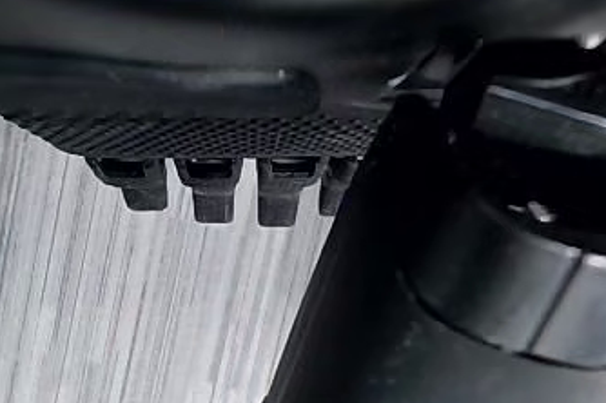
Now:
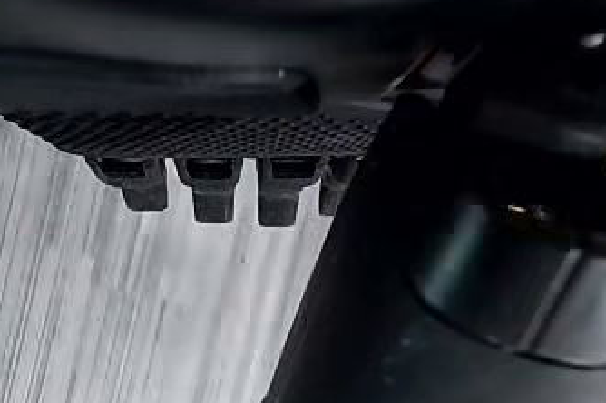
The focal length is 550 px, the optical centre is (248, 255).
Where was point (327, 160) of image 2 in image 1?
on the gripper
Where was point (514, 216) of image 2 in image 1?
on the gripper
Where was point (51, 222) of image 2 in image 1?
hidden
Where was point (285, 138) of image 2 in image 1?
on the gripper
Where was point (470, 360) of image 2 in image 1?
on the gripper
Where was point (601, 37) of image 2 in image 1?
on the gripper
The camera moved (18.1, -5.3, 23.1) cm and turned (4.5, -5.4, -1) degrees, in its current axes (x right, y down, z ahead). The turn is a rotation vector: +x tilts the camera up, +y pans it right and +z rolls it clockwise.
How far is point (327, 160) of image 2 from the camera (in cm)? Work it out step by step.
In image 1: it moves with the camera, so can't triangulate
Estimated depth ≈ 13.5 cm
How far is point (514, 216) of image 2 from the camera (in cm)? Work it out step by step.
In image 1: it moves with the camera, so can't triangulate
Estimated depth ≈ 5.7 cm
